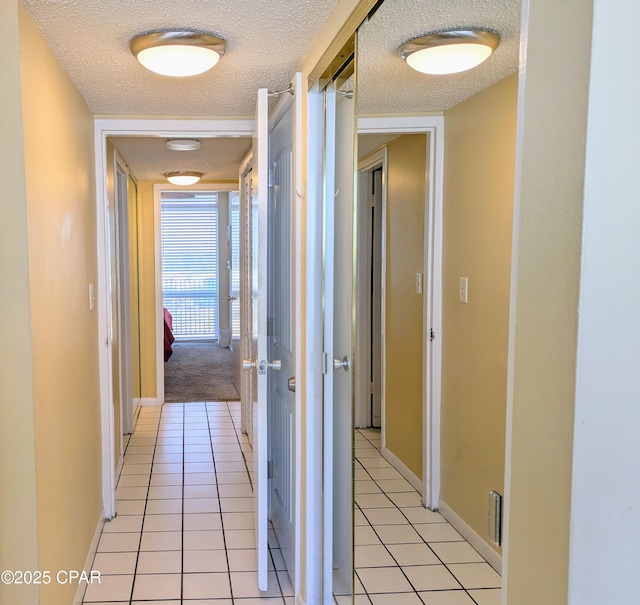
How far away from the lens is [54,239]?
78.9 inches

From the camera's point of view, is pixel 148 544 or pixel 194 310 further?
pixel 194 310

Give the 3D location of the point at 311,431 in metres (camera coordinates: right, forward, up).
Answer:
(-0.03, 2.16, -0.45)

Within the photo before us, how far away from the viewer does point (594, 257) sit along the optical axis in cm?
68

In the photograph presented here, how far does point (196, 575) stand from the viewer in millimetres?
2562

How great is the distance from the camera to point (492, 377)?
1038mm

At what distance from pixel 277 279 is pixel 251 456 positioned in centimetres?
186

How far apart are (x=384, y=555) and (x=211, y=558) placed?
4.42 ft

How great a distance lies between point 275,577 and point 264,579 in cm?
25

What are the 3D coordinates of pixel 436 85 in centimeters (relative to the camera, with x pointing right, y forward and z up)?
(25, 135, 47)

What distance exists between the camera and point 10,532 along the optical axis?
170 centimetres

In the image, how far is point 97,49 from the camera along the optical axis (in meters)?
2.03

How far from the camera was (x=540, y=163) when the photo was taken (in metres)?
0.75

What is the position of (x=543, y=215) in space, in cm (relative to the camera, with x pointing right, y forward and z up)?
(27, 75, 11)

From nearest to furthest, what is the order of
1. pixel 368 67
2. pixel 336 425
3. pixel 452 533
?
pixel 452 533, pixel 368 67, pixel 336 425

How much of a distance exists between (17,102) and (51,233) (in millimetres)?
450

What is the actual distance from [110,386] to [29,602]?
1.53 metres

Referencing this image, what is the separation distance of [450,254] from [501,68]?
389 mm

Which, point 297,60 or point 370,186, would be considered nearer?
point 370,186

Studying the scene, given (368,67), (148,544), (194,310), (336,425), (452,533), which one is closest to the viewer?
(452,533)

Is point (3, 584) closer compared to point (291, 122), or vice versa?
point (3, 584)

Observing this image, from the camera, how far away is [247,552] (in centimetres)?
279

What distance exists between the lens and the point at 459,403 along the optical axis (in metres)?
1.19
